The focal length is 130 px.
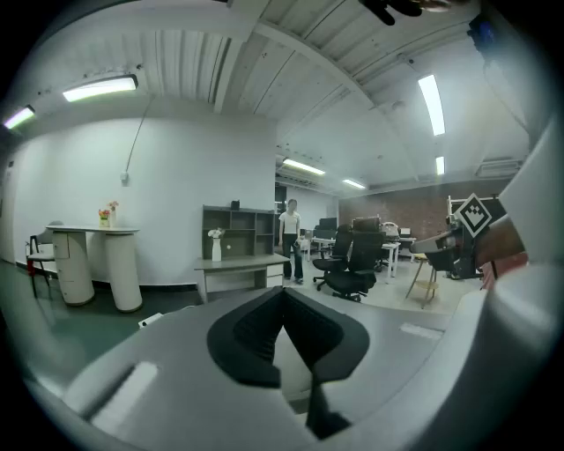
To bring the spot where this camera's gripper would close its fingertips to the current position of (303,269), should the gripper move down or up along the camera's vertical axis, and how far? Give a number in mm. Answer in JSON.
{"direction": "down", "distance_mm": 1177}

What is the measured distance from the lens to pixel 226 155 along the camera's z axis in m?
1.704

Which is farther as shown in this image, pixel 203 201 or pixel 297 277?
pixel 297 277

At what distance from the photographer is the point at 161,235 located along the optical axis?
4.252 ft

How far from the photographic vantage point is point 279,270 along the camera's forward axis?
1606 mm

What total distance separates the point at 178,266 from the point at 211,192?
104.7 cm

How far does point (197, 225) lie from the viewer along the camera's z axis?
1.528 m

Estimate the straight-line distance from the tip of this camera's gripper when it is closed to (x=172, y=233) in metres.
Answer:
1.856

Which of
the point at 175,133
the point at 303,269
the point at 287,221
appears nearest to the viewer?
the point at 175,133

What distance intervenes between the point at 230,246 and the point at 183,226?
2.132 feet

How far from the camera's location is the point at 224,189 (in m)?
1.703

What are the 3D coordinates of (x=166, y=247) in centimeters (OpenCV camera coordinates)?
(-142.2, 28.8, 132.4)

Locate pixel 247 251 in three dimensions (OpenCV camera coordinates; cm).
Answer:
(-49.9, 37.9, 181.8)

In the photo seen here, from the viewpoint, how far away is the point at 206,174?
5.176 ft

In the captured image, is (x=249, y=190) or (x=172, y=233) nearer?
(x=172, y=233)

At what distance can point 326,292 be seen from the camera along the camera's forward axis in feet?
7.071

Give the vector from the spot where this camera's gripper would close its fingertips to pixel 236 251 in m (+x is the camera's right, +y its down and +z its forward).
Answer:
(-0.636, 0.314, 1.634)

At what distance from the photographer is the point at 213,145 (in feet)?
5.286

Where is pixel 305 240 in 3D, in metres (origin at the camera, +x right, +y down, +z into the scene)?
(0.784, 0.565, 4.541)

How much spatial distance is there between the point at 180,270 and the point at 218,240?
0.698 m

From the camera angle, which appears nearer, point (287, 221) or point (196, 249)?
point (196, 249)

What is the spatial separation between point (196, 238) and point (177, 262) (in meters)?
0.397

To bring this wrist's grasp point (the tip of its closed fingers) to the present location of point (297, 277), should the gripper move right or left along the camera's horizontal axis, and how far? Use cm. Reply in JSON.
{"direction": "right", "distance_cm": 30.5}

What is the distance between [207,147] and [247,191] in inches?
33.87

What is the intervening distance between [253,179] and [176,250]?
56.61 inches

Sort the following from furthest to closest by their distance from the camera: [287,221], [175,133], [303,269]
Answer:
[303,269] > [287,221] > [175,133]

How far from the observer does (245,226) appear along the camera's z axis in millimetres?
1807
